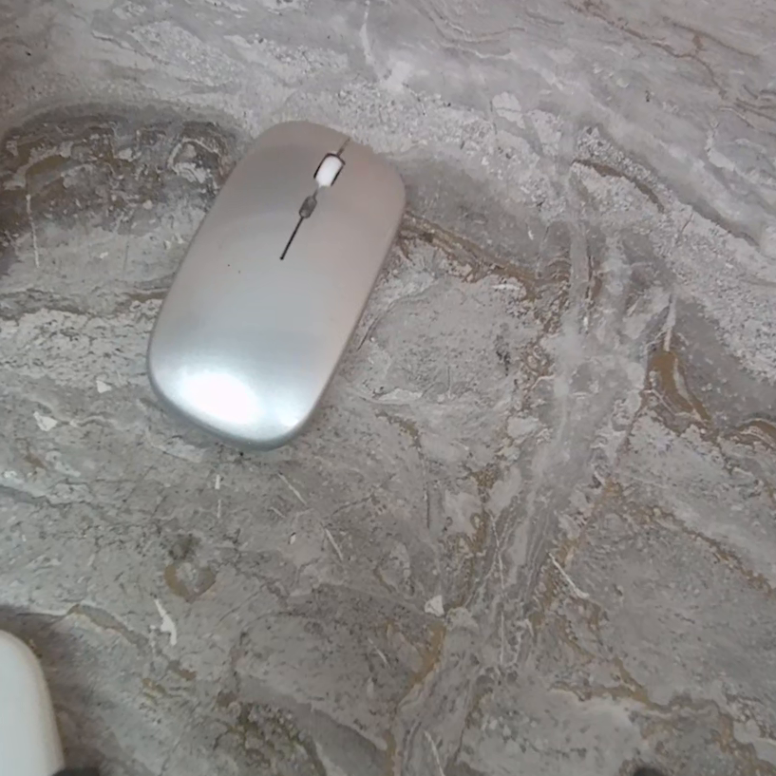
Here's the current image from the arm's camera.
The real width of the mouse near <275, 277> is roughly 0.06 m.
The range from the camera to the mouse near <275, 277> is 0.20 m.
